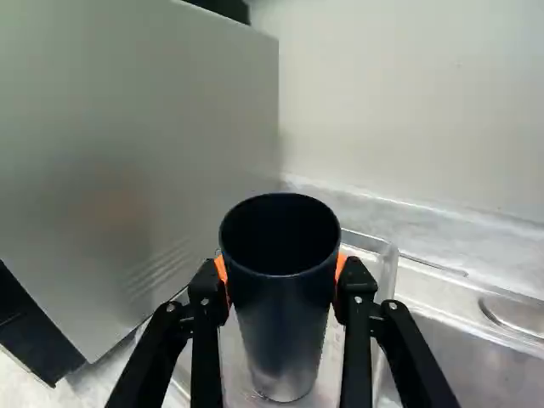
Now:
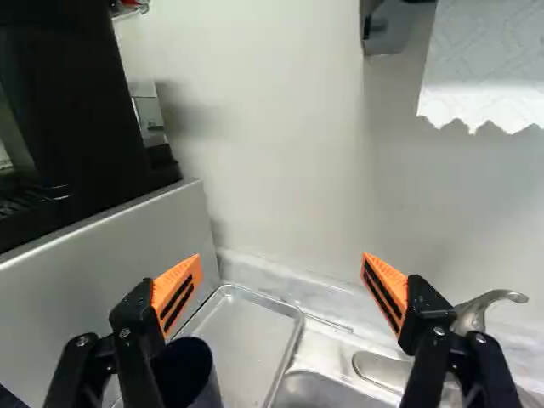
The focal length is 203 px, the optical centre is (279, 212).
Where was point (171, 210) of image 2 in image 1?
[243, 54]
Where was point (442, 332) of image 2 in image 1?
on the gripper
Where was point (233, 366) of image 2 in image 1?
hidden
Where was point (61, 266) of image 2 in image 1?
[93, 23]
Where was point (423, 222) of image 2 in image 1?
out of view
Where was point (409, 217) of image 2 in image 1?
out of view
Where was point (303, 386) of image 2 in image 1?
hidden
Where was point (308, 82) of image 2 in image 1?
out of view
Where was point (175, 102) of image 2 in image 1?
out of view
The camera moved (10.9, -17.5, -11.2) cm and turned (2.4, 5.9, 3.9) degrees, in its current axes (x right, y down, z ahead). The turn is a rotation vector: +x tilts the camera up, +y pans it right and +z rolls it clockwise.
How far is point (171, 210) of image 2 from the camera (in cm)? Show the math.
In image 1: (243, 54)
Lens distortion: small
Corrected for the turn = (243, 54) rotated by (-2.4, -5.9, -3.9) degrees = (212, 67)
Parallax in y = 67 - 210 = -143 px
Pixels from centre = 67 - 212 = -145 px
Depth = (focal length * move down - pixels from centre * move ahead) / parallax = (203 * (-17.5) - (-145) * (-11.2)) / (-143) = (-3552.5 - 1624) / (-143) = -5176.5 / (-143) = 36.2 cm
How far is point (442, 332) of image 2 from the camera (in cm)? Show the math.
In image 1: it moves with the camera, so can't triangulate
Depth by eye ~ 10.1 cm
